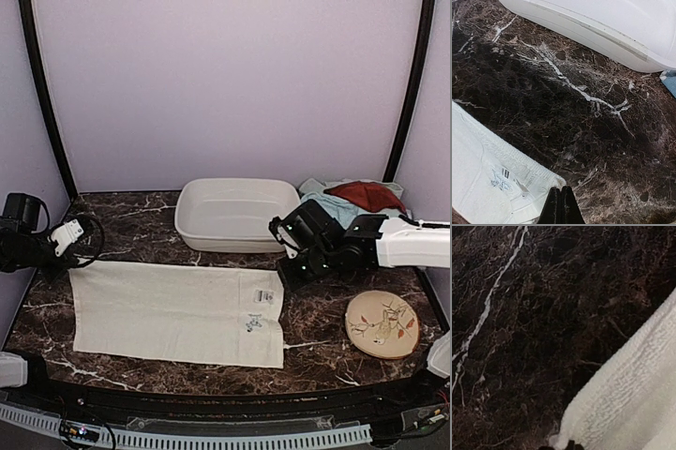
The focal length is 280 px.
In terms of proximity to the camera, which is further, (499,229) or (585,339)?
(499,229)

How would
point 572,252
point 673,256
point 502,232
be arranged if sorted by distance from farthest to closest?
point 502,232, point 572,252, point 673,256

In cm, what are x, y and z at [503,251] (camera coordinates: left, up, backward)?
(6.2, 8.9, -27.0)

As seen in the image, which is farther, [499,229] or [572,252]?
[499,229]

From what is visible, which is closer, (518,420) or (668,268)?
(668,268)

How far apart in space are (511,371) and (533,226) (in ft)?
0.479

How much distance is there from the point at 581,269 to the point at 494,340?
11.0 cm

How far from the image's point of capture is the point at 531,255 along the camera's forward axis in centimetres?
25.9

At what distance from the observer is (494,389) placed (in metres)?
0.267

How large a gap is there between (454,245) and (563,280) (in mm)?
149

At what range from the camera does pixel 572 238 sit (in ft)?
0.806

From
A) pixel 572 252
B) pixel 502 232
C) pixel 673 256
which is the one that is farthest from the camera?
pixel 502 232

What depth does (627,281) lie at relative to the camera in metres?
0.228

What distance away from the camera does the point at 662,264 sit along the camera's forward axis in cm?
21.8

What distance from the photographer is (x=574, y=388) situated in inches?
9.46

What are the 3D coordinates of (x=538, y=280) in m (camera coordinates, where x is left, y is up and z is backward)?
(0.024, 0.054, -0.256)

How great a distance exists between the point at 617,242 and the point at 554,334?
0.330ft

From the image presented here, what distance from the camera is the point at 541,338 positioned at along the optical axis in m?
0.252

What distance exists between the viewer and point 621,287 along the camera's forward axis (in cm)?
23.0

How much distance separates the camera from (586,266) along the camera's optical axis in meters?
0.240

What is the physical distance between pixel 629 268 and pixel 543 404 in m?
0.143

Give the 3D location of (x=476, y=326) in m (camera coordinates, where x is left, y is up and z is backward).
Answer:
(0.091, 0.011, -0.276)

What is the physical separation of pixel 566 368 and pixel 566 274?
8.5cm
